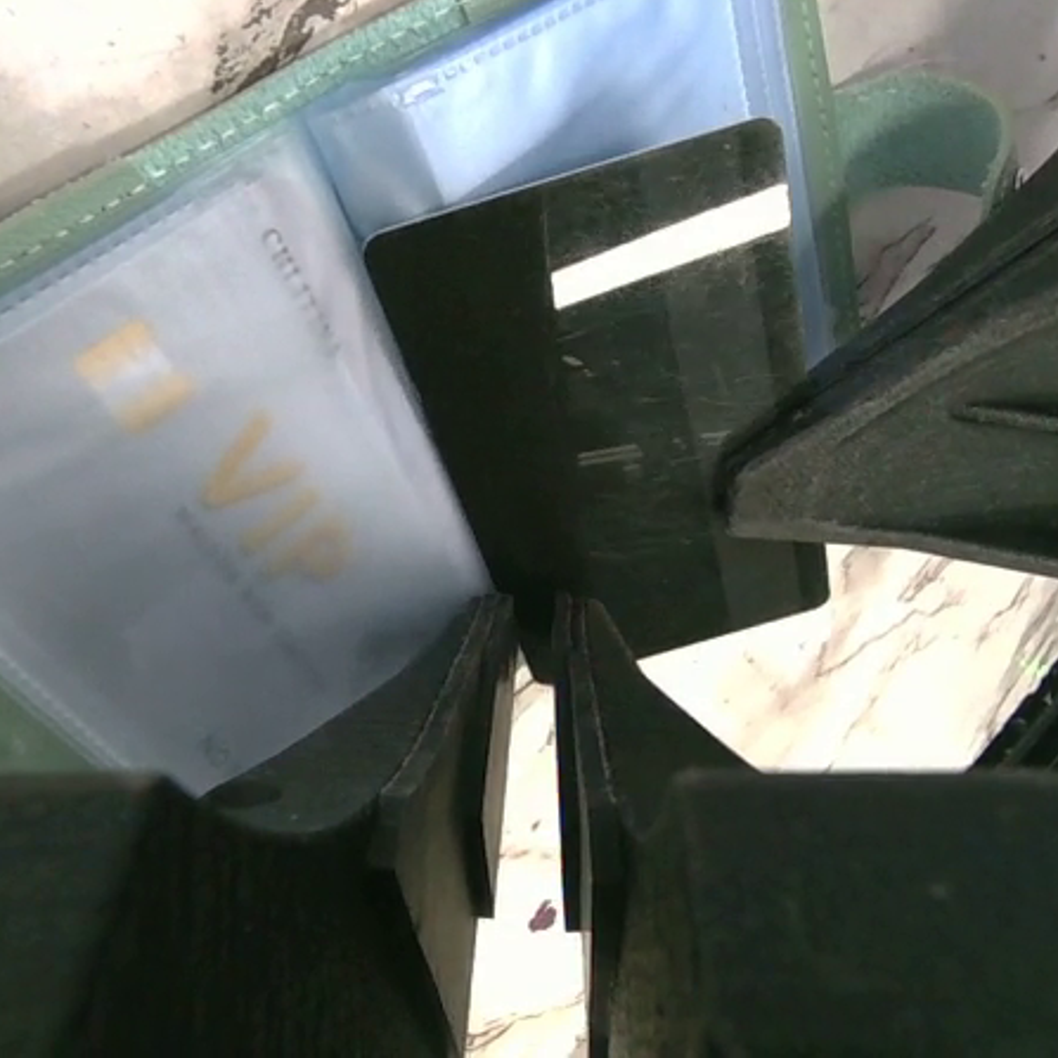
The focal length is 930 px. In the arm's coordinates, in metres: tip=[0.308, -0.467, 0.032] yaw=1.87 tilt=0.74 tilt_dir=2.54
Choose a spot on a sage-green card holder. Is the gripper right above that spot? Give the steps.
Sage-green card holder: at (136, 519)
Spot straight below the gripper: (526, 614)
Gap right in the image ≈ -0.052 m
Gap up in the image ≈ 0.031 m
Image right, in the arm's axes = (cos(yaw), sin(yaw)) = (cos(1.87), sin(1.87)) = (-0.295, 0.956)
Image up, in the arm's axes = (-sin(yaw), cos(yaw)) = (-0.956, -0.295)
Move = gap right · image right + gap up · image up = -0.052 · (-0.295, 0.956) + 0.031 · (-0.956, -0.295) = (-0.014, -0.059) m
New position = tip + move = (0.308, -0.467) + (-0.014, -0.059) = (0.294, -0.526) m
Distance to move = √((-0.014)² + (-0.059)²) = 0.061 m
Lined up (within 0.02 m)? 0.061 ≥ 0.02, so no
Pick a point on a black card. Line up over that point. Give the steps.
Black card: at (595, 323)
Spot straight below the gripper: (526, 614)
Gap right in the image ≈ 0.006 m
Gap up in the image ≈ 0.049 m
Image right, in the arm's axes = (cos(yaw), sin(yaw)) = (cos(1.87), sin(1.87)) = (-0.295, 0.956)
Image up, in the arm's axes = (-sin(yaw), cos(yaw)) = (-0.956, -0.295)
Move = gap right · image right + gap up · image up = 0.006 · (-0.295, 0.956) + 0.049 · (-0.956, -0.295) = (-0.049, -0.009) m
New position = tip + move = (0.308, -0.467) + (-0.049, -0.009) = (0.259, -0.476) m
Distance to move = √((-0.049)² + (-0.009)²) = 0.050 m
Lined up to begin with (within 0.02 m)? 0.050 ≥ 0.02, so no
